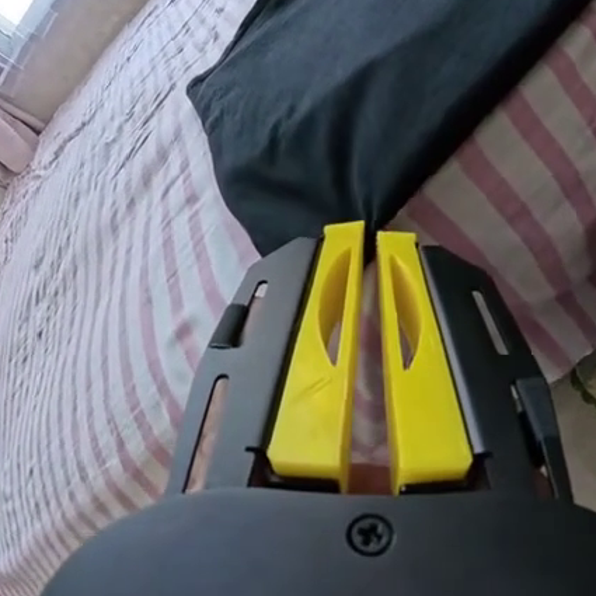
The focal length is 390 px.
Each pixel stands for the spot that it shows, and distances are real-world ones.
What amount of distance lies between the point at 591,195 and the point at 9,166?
332.6cm

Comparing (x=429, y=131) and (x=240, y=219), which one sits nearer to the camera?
(x=429, y=131)

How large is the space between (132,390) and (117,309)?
15.8 cm

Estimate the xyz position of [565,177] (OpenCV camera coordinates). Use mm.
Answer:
(211, -90, 255)

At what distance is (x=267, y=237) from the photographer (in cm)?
33.7

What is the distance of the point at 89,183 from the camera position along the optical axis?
971 mm

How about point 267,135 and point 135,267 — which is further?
point 135,267

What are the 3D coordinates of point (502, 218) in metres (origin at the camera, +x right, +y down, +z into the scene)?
(0.156, -0.058, 0.270)

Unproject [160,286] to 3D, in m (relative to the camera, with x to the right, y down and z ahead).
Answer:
(-0.169, -0.010, 0.478)

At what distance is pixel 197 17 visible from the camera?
98.2 cm

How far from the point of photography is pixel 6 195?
2498 millimetres

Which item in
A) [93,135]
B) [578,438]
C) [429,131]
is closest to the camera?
[429,131]

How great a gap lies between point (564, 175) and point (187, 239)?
41.7 cm

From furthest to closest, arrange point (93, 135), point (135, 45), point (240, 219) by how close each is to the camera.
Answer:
point (135, 45) → point (93, 135) → point (240, 219)

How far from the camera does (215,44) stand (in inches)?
29.35

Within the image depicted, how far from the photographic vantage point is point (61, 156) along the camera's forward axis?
1.559 m

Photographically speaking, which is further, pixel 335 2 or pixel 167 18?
pixel 167 18

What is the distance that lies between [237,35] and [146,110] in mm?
412

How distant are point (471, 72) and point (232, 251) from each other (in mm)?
283

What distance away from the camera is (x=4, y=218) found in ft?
6.926

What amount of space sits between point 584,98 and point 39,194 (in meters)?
1.949

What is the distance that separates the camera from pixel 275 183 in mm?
355

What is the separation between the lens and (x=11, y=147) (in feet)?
7.724
